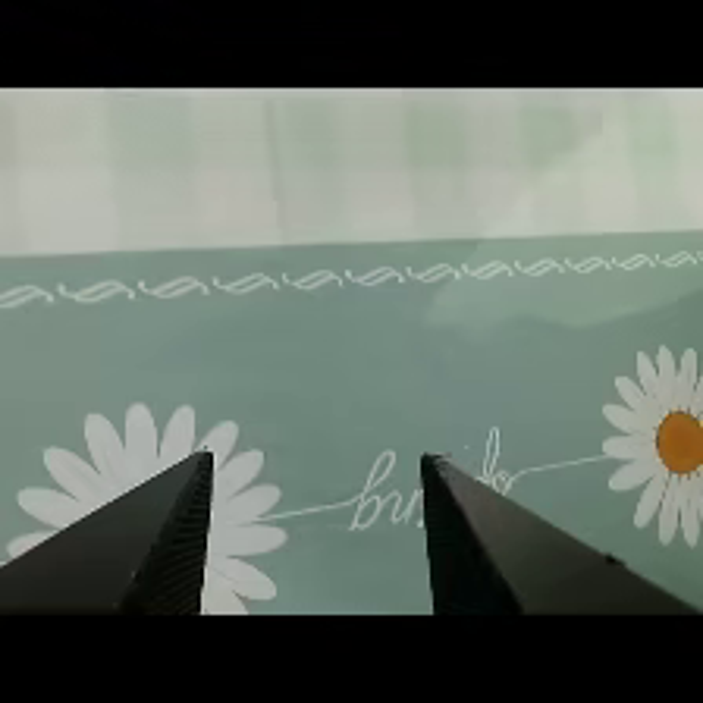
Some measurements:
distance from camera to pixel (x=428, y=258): 0.41 m.
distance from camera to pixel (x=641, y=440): 0.45 m.
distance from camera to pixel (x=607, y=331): 0.45 m.
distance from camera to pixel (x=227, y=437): 0.35 m.
